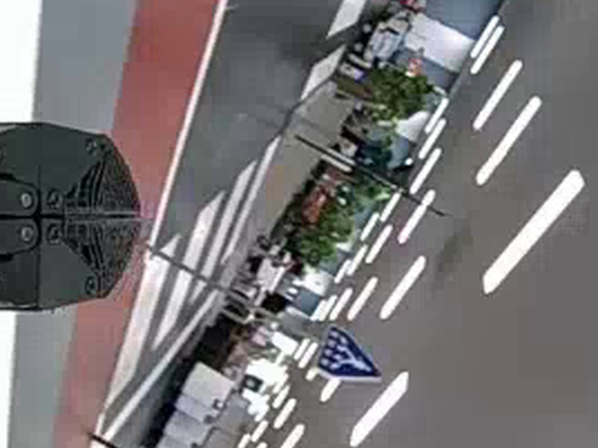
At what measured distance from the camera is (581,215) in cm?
339.7

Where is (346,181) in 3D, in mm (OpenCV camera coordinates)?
(1353, -1199, 13629)

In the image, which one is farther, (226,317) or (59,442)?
(226,317)

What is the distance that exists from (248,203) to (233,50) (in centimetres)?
367.4

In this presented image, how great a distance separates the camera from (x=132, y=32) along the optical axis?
2200mm

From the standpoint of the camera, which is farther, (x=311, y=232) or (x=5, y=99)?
(x=311, y=232)

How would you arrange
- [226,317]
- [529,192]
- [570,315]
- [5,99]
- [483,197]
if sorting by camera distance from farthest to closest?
[226,317] → [483,197] → [529,192] → [570,315] → [5,99]

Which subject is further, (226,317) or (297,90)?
(226,317)

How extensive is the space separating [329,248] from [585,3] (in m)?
7.102

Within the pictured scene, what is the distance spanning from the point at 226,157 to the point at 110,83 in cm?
250.9

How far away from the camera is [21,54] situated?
0.446 meters

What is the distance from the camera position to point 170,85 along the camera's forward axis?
2806 millimetres

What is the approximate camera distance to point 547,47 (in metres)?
6.593

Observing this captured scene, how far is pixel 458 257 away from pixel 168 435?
237.90 inches

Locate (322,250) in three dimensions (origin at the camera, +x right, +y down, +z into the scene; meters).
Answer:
(0.548, 0.621, 11.308)

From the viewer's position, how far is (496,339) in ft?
12.141

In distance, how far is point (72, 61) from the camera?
71.62 inches

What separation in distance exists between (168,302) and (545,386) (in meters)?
3.948

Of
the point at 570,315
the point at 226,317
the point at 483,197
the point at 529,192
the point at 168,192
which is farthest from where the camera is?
the point at 226,317

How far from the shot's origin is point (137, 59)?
7.720 ft

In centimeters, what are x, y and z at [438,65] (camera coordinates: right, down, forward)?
(412.9, -469.7, 1417.8)

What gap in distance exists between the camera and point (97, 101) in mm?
2116

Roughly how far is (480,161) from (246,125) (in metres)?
3.822
